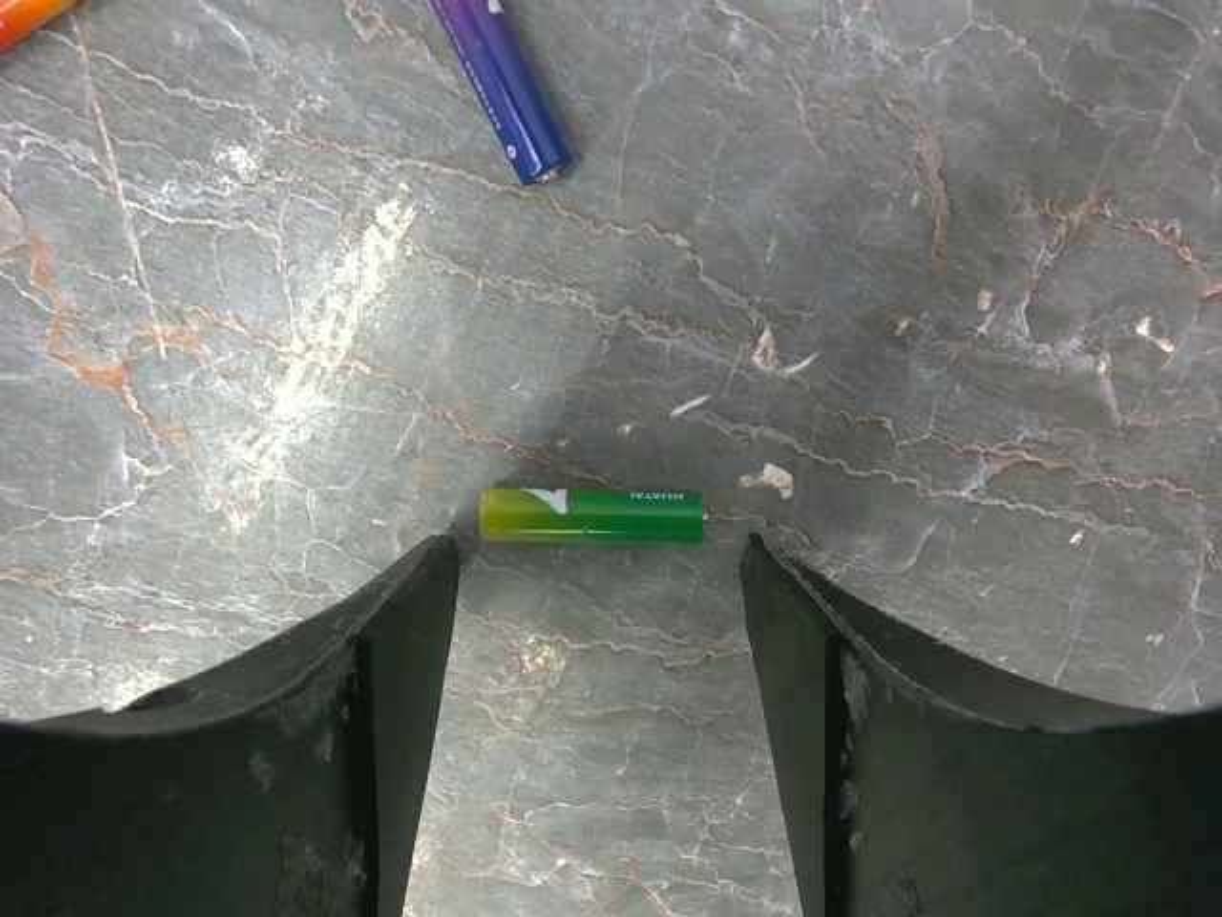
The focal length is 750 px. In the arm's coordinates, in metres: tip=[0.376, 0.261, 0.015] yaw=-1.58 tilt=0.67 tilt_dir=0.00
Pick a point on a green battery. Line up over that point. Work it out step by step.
Green battery: pixel (590, 516)
Where the gripper would land: (596, 545)
Gap right in the image ≈ -0.001 m
Gap up in the image ≈ 0.009 m
Image right, in the arm's axes = (cos(yaw), sin(yaw)) = (cos(-1.58), sin(-1.58)) = (-0.009, -1.000)
Image up, in the arm's axes = (-sin(yaw), cos(yaw)) = (1.000, -0.009)
Move = gap right × image right + gap up × image up = -0.001 × (-0.009, -1.000) + 0.009 × (1.000, -0.009) = (0.009, 0.001) m
Goal = tip + move = (0.376, 0.261) + (0.009, 0.001) = (0.385, 0.262) m
Length of the move = √(0.009² + 0.001²) = 0.009 m
Lined up before the move (within 0.02 m)? 0.009 < 0.02, so yes
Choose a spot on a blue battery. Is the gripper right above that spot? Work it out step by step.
Blue battery: pixel (503, 86)
Where the gripper would land: (596, 545)
Gap right in the image ≈ -0.015 m
Gap up in the image ≈ 0.085 m
Image right, in the arm's axes = (cos(yaw), sin(yaw)) = (cos(-1.58), sin(-1.58)) = (-0.009, -1.000)
Image up, in the arm's axes = (-sin(yaw), cos(yaw)) = (1.000, -0.009)
Move = gap right × image right + gap up × image up = -0.015 × (-0.009, -1.000) + 0.085 × (1.000, -0.009) = (0.085, 0.014) m
Goal = tip + move = (0.376, 0.261) + (0.085, 0.014) = (0.461, 0.275) m
Length of the move = √(0.085² + 0.014²) = 0.086 m
Lined up (within 0.02 m)? 0.086 ≥ 0.02, so no
